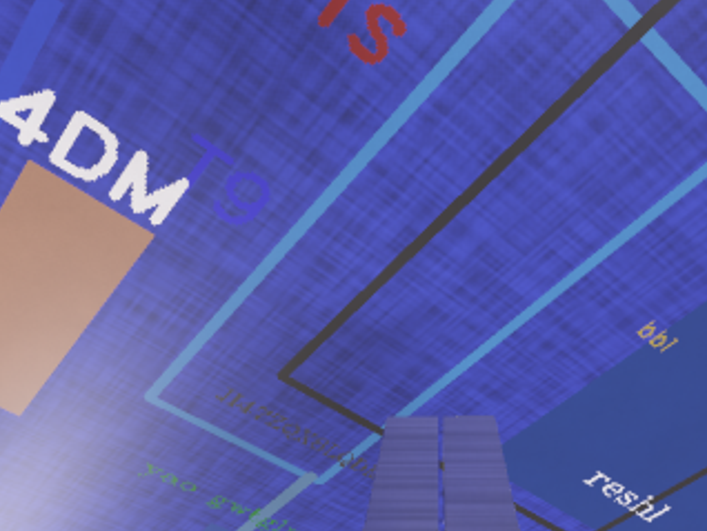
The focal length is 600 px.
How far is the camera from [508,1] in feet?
0.380

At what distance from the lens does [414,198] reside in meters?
0.145

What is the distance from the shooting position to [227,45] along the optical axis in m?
0.129

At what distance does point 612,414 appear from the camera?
0.182 metres

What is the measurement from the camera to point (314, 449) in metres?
0.204

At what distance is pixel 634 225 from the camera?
142mm

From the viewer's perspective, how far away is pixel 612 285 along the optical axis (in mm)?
153

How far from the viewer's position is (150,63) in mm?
133

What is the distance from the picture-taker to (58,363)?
7.49 inches
